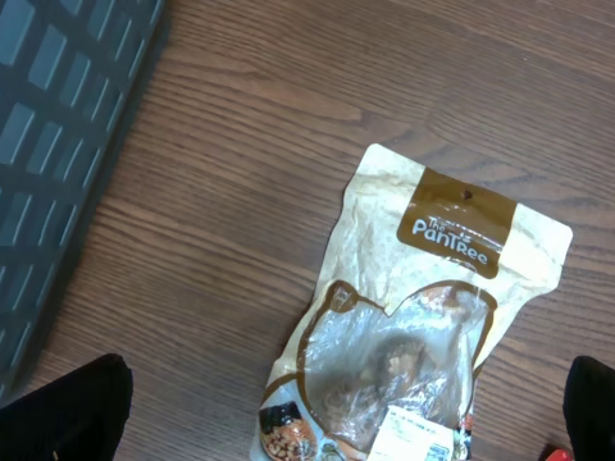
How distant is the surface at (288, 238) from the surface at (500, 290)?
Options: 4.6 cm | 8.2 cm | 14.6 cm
14.6 cm

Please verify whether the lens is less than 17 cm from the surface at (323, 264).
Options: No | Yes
No

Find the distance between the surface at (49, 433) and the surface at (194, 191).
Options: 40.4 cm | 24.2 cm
24.2 cm

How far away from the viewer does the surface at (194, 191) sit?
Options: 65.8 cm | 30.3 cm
30.3 cm

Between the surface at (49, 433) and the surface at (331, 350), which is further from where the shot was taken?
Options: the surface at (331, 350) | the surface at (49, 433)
the surface at (331, 350)

